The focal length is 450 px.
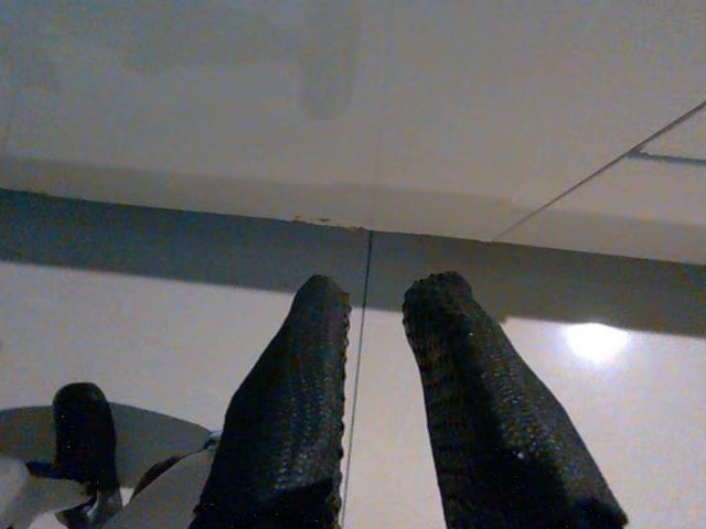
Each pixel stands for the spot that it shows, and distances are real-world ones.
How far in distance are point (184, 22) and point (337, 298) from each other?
0.22 metres

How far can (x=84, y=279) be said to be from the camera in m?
0.65

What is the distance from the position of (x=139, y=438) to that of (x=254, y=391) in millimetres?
648

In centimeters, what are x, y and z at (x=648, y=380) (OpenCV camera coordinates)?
(43.7, 18.1, 65.1)

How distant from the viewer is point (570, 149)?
0.35 meters

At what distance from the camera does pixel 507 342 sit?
0.07m

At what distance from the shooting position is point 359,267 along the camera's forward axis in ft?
2.18

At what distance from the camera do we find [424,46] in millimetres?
240

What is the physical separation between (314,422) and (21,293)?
754 mm

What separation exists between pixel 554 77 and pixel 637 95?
0.184 feet

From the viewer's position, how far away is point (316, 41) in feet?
0.80

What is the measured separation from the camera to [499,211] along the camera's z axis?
522 mm

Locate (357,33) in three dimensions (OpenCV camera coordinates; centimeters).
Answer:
(0.3, -11.9, 23.4)

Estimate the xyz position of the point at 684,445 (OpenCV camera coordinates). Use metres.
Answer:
(0.475, 0.269, 0.631)

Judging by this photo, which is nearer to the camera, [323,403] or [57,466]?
[323,403]

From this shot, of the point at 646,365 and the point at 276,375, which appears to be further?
the point at 646,365

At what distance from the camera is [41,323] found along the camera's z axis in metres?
0.64

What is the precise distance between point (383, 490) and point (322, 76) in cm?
53.1

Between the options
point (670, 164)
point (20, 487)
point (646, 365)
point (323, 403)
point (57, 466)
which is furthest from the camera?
point (646, 365)

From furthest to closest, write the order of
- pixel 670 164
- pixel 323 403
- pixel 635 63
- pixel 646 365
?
pixel 646 365 > pixel 670 164 > pixel 635 63 > pixel 323 403

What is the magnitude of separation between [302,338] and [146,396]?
637 mm

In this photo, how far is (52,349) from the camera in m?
0.63

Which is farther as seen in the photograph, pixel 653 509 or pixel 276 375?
pixel 653 509
